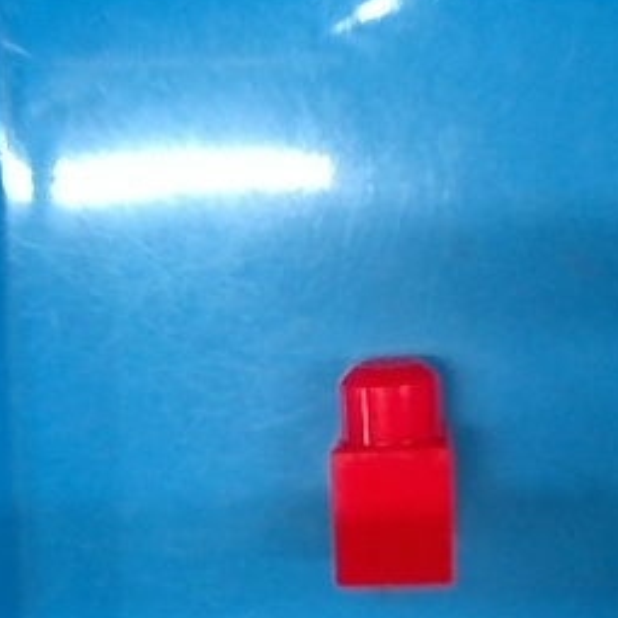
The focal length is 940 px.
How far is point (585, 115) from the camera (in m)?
0.255
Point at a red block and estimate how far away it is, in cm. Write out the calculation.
Position in the image: (391, 461)
Edge pixels: (387, 359), (397, 584)
Apparent size = √((397 - 387)² + (584 - 359)²) = 225 px
True size ≈ 5.9 cm
Distance = focal length × true size / apparent size = 940 × 5.9 / 225 = 24.6 cm
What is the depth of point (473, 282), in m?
0.263
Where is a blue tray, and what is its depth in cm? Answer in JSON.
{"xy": [262, 88], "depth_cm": 25.5}
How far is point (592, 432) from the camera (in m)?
0.269
